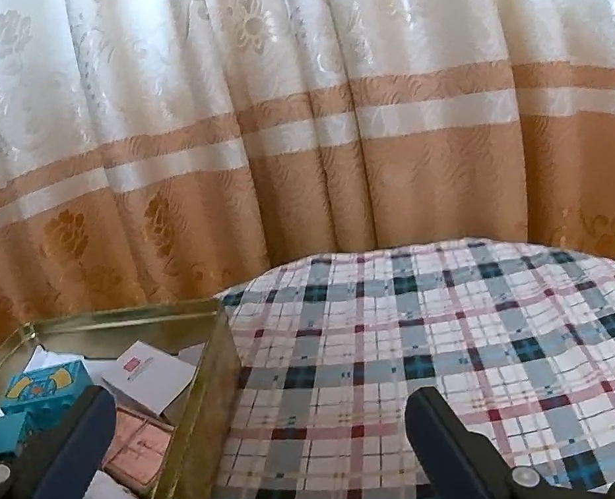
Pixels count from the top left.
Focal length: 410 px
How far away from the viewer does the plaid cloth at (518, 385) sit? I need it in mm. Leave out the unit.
221
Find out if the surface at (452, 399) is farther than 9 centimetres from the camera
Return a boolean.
true
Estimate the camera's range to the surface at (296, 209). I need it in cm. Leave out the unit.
48.5
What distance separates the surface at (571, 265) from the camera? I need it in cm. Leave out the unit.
31.8
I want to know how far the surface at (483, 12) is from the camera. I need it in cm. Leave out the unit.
33.6
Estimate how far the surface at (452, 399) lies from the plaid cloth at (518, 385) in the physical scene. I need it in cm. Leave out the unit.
4.6
